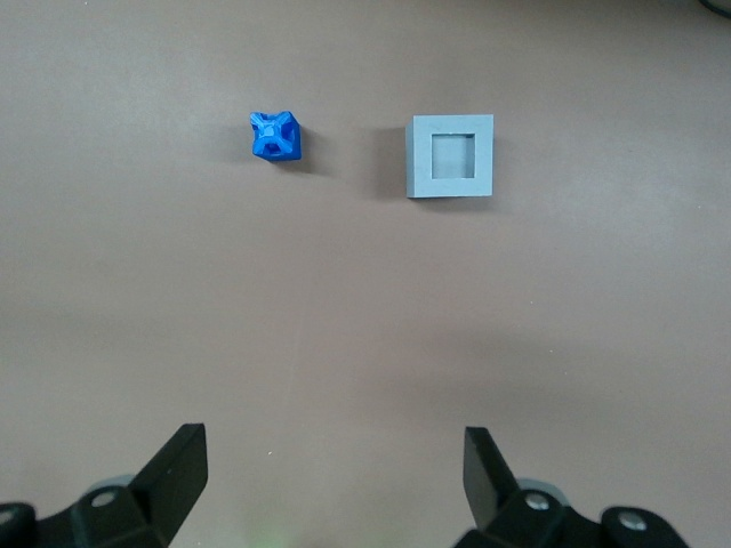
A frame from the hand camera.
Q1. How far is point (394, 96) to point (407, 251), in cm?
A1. It comes to 19.9 centimetres.

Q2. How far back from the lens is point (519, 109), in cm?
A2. Its depth is about 56.6 centimetres.

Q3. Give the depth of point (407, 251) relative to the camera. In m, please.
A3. 0.591 metres.

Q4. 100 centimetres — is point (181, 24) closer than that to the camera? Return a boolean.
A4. true

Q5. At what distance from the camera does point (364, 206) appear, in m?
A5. It's about 0.578 metres away.

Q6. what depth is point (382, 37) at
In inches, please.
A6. Roughly 21.4 inches.

